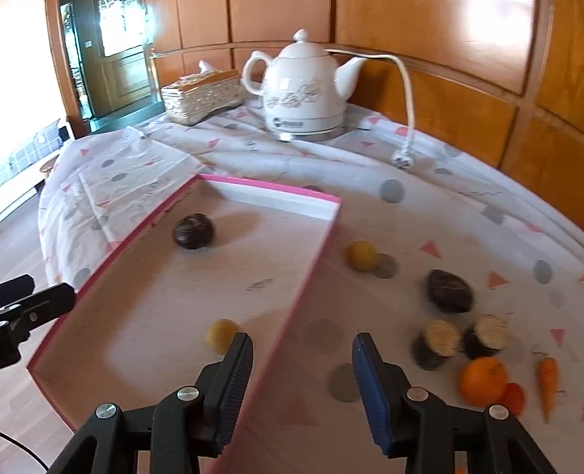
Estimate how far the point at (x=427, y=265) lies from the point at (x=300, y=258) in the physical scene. 5.1 inches
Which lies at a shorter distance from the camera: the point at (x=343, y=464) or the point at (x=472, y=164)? The point at (x=343, y=464)
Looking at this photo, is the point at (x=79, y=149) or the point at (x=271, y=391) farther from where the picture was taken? The point at (x=79, y=149)
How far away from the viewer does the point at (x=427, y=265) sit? 10.3 inches
